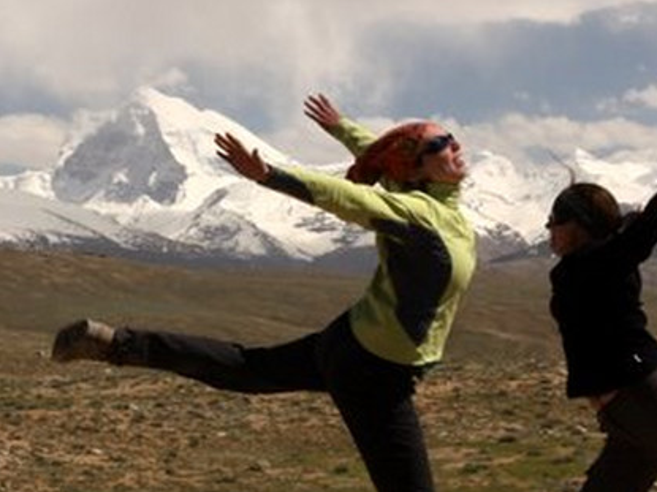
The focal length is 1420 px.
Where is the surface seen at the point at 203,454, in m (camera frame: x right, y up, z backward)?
(-3.51, -5.86, -39.64)

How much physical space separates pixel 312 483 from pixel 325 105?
91.9 ft

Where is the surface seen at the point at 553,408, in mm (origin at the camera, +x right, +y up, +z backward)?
(7196, -5241, -45964)

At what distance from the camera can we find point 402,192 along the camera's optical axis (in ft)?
24.9

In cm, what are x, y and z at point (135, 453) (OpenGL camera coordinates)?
(-539, -578, -3934)

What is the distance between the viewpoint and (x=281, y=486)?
35434mm

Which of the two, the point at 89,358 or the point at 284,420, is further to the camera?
the point at 284,420

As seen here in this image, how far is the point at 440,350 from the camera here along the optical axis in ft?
24.9

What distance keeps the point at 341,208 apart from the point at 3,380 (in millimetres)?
61005

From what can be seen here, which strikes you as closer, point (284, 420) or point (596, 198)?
point (596, 198)

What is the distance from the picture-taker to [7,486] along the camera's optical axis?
111 ft

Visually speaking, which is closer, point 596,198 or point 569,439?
point 596,198

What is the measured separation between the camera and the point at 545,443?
3984 cm

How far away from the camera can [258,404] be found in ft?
155

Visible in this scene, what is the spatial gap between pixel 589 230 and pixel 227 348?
209 cm

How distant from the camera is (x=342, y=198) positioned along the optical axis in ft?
22.1

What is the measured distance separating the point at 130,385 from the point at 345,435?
14323 millimetres

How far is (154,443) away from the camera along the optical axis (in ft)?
134

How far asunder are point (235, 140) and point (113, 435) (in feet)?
118

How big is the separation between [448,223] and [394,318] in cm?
58

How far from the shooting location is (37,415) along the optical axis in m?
44.1
